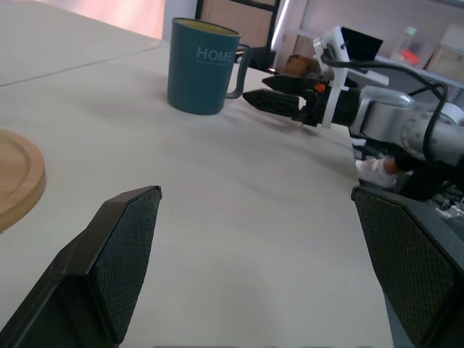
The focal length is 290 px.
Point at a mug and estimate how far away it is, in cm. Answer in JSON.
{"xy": [204, 47], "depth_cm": 30.6}
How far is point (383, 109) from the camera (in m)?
0.328
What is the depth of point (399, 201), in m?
0.078
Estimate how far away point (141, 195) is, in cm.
8.7
